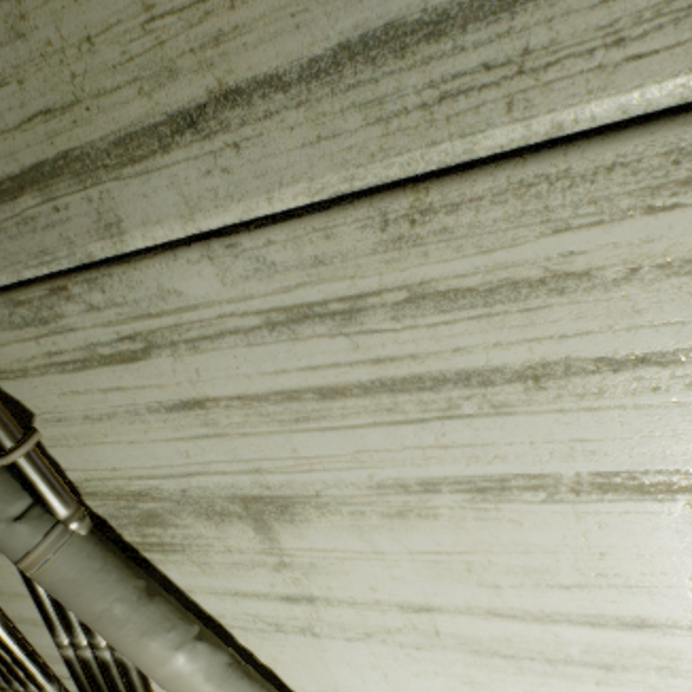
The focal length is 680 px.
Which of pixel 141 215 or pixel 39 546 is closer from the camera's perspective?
pixel 141 215

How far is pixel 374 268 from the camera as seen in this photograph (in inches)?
54.8

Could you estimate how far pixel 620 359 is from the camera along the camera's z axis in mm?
1359

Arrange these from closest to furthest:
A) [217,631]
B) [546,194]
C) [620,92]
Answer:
1. [620,92]
2. [546,194]
3. [217,631]

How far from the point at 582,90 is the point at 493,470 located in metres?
0.77

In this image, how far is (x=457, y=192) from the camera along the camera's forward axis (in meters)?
1.28

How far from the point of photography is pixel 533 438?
4.91 feet

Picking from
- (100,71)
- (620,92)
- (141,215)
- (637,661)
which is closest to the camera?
(620,92)

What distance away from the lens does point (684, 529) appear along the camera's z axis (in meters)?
1.51

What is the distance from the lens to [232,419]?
67.3 inches

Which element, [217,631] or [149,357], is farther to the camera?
[217,631]

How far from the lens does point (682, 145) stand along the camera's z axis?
1.16 meters

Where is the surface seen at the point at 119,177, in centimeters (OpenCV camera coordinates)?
(-48, -34, 144)

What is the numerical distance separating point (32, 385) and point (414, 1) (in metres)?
1.37

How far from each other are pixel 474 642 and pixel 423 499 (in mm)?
545

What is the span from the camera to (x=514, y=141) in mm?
1217

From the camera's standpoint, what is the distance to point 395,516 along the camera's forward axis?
1728 millimetres

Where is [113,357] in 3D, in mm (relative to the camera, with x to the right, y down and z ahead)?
(-609, 34, 1712)

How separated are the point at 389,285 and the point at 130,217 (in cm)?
58

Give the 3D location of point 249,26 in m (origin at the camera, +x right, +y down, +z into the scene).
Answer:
(-0.17, -0.52, 1.23)

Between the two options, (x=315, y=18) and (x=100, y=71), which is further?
(x=100, y=71)

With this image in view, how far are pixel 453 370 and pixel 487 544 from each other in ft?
1.66

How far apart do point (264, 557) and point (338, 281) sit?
0.96 meters
